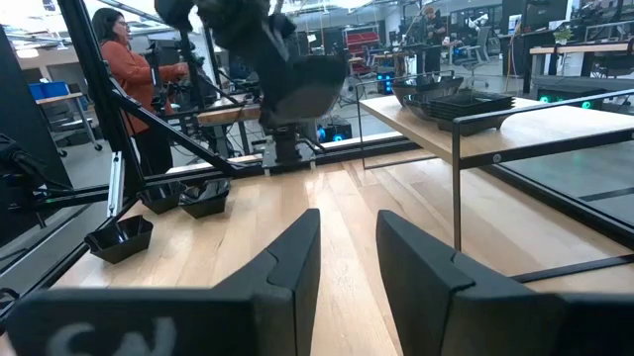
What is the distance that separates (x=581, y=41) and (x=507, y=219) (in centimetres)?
293.3

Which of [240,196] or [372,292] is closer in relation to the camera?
[372,292]

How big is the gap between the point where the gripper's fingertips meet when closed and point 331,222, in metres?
0.403

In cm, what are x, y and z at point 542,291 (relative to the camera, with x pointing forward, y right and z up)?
(32.4, 22.9, -11.4)

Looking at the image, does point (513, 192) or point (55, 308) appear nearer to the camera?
point (55, 308)

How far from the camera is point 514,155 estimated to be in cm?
28.6

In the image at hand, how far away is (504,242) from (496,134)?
0.161 metres

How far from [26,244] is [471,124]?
2.503ft

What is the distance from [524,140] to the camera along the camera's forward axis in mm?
298

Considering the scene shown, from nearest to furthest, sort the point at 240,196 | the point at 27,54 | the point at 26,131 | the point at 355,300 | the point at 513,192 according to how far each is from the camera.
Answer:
the point at 355,300
the point at 513,192
the point at 240,196
the point at 26,131
the point at 27,54

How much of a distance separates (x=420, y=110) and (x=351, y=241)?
0.200 metres

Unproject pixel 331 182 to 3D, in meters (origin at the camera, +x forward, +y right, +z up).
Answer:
(0.669, 0.029, -0.006)

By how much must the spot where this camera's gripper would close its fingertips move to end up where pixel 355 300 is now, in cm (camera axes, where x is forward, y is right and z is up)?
(23.9, 3.0, -11.2)

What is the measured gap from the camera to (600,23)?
2351 millimetres

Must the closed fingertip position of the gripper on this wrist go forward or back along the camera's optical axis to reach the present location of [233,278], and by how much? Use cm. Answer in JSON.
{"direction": "back", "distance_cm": 4.6}

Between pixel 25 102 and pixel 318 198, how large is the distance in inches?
45.99

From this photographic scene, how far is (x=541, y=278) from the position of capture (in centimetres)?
34.1

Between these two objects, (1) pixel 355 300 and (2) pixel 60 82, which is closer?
(1) pixel 355 300

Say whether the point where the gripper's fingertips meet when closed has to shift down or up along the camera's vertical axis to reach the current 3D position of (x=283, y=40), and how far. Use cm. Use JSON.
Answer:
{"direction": "up", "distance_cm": 17.0}

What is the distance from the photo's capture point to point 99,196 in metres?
0.731

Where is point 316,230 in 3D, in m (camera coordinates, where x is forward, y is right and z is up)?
(0.090, 0.000, -0.014)

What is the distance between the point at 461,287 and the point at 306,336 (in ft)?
0.137

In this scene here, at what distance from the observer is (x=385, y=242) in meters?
0.094

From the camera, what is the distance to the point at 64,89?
3348 mm

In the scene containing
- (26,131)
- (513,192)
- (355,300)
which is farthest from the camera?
(26,131)

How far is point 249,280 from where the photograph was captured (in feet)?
0.202

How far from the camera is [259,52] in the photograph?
1.096 feet
